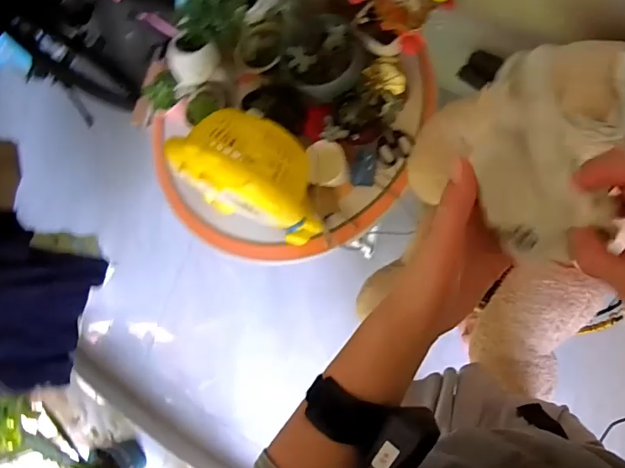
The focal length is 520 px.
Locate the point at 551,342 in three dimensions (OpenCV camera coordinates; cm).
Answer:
(42.6, 19.8, 85.0)

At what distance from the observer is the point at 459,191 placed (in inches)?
10.92

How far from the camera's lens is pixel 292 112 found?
33.19 inches

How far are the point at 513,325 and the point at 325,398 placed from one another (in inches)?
25.12

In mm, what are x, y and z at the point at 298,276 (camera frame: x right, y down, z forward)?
(-39, 113, 1396)

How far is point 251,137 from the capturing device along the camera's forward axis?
720mm

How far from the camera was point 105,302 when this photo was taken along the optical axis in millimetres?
1703

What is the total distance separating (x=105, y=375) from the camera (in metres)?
1.469

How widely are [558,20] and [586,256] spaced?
0.544 meters

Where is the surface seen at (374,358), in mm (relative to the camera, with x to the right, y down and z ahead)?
(38, 79, 323)

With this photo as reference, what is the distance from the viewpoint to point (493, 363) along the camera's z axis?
0.891m

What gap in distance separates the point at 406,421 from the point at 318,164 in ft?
1.812

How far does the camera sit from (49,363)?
0.899m

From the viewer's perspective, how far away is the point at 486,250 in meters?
0.315

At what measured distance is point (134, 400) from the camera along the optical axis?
1482mm
